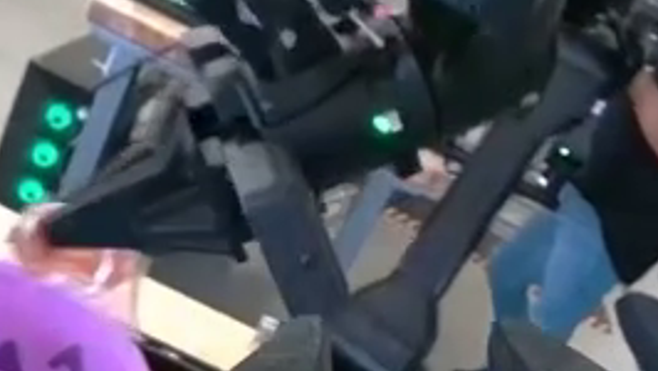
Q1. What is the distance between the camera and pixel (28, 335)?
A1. 49.3 centimeters

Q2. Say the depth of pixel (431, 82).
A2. 29.9 centimeters

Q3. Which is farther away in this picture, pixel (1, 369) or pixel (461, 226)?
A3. Pixel (461, 226)

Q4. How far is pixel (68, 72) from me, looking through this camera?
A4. 206.8 centimeters

